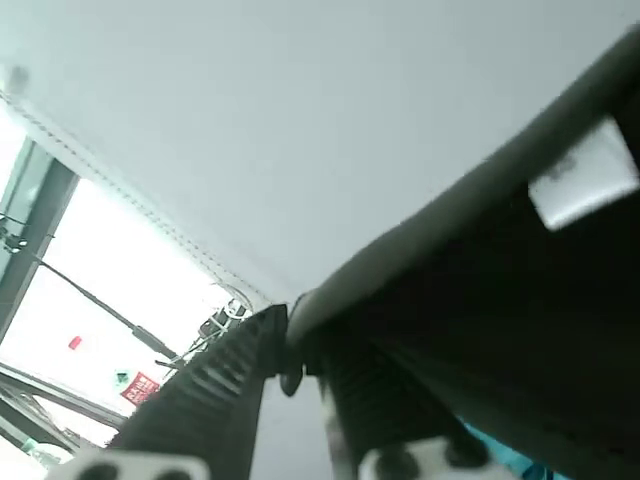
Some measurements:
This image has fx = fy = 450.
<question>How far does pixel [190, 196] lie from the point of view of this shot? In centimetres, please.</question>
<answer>Around 56.0 cm.</answer>
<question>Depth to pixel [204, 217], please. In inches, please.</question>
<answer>Around 22.3 in.</answer>
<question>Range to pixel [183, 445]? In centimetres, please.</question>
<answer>Around 8.1 cm.</answer>
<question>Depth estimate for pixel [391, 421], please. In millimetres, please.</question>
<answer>Around 87 mm.</answer>
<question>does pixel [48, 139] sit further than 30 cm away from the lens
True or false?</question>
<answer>True.</answer>
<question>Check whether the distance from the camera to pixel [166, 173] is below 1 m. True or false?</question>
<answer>True.</answer>
